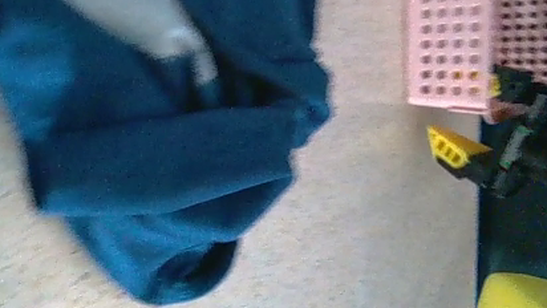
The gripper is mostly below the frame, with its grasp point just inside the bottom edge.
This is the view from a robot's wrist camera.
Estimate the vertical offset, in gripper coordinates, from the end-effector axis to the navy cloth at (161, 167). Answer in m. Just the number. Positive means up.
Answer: -0.052
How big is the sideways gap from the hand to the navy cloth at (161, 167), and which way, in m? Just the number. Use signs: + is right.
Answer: -0.026
